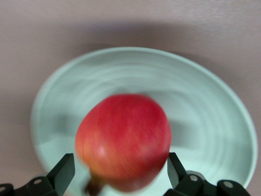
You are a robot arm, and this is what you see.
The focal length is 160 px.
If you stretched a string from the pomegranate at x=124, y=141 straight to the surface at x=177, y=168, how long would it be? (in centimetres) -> About 4.5cm
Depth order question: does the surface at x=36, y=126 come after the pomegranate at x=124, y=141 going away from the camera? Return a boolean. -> True
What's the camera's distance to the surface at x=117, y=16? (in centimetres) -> About 14.0cm
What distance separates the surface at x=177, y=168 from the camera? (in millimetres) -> About 119mm
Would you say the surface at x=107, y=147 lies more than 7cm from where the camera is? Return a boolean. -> True
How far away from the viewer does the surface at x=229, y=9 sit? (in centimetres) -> About 12.3cm
